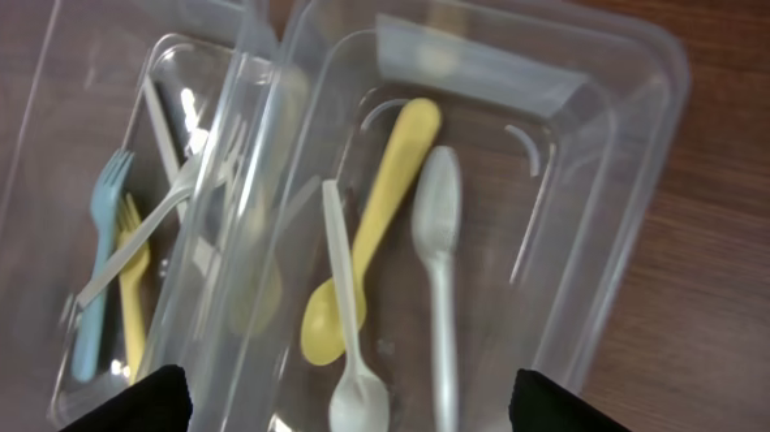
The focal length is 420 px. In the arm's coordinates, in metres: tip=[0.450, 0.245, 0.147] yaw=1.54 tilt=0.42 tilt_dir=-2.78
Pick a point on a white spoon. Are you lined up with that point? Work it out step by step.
White spoon: pixel (435, 219)
Where the gripper would land: (396, 282)
Error right in the picture ≈ 0.022 m
Error up in the picture ≈ 0.037 m
Picture right, in the arm's axes = (cos(yaw), sin(yaw)) = (cos(1.54), sin(1.54)) = (0.031, 1.000)
Picture up, in the arm's axes = (-sin(yaw), cos(yaw)) = (-1.000, 0.031)
Move = error right · picture right + error up · picture up = 0.022 · (0.031, 1.000) + 0.037 · (-1.000, 0.031) = (-0.036, 0.023) m
Target = tip + move = (0.450, 0.245) + (-0.036, 0.023) = (0.414, 0.268) m
Distance to move = √((-0.036)² + 0.023²) = 0.043 m
Lined up (within 0.02 m)? 0.043 ≥ 0.02, so no
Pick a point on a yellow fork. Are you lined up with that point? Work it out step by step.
Yellow fork: pixel (128, 220)
Where the gripper would land: (396, 282)
Error right in the picture ≈ -0.171 m
Error up in the picture ≈ 0.036 m
Picture right, in the arm's axes = (cos(yaw), sin(yaw)) = (cos(1.54), sin(1.54)) = (0.031, 1.000)
Picture up, in the arm's axes = (-sin(yaw), cos(yaw)) = (-1.000, 0.031)
Move = error right · picture right + error up · picture up = -0.171 · (0.031, 1.000) + 0.036 · (-1.000, 0.031) = (-0.041, -0.170) m
Target = tip + move = (0.450, 0.245) + (-0.041, -0.170) = (0.409, 0.075) m
Distance to move = √((-0.041)² + (-0.170)²) = 0.175 m
Lined up (within 0.02 m)? 0.175 ≥ 0.02, so no
